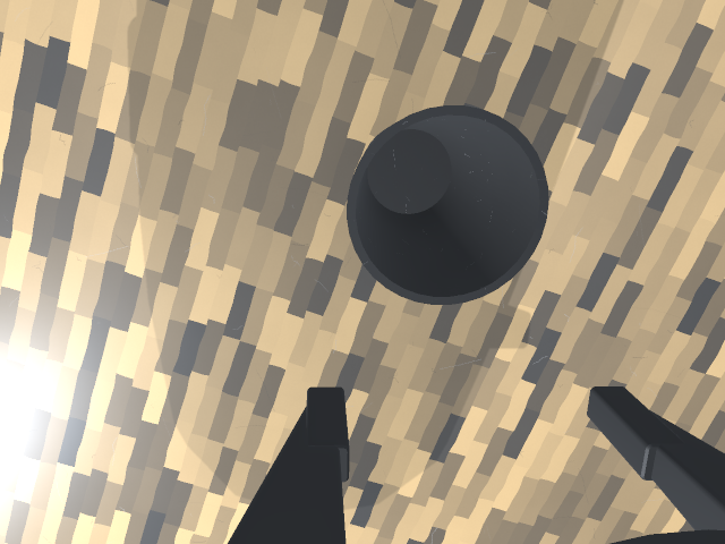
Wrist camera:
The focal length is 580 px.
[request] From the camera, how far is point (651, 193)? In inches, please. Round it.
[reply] 12 inches
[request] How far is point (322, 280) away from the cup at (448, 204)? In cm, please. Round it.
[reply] 7 centimetres
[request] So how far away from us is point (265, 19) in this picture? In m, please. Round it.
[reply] 0.26 metres
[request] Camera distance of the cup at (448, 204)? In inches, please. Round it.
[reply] 11 inches
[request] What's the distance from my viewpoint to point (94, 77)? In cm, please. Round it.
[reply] 26 centimetres
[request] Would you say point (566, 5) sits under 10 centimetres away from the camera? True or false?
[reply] False
